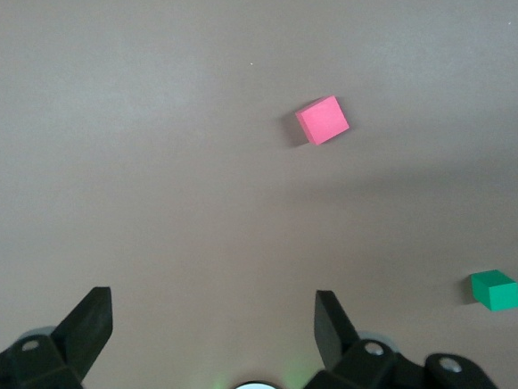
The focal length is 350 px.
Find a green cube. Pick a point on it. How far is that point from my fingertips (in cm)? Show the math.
Where the fingertips would meet: at (213, 309), depth ≈ 16.4 cm
Green cube: at (495, 290), depth ≈ 61.3 cm
Forward = object depth - fingertip depth = 61.3 - 16.4 = 44.9 cm
Right of the fingertips ≈ 47.6 cm
Down from the fingertips ≈ 13.8 cm
Distance = sqrt(forward^2 + right^2 + down^2) = sqrt(44.9^2 + 47.6^2 + 13.8^2) = 66.9 cm
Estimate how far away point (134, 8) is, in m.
0.58
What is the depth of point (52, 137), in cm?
63.1
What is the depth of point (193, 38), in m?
0.59
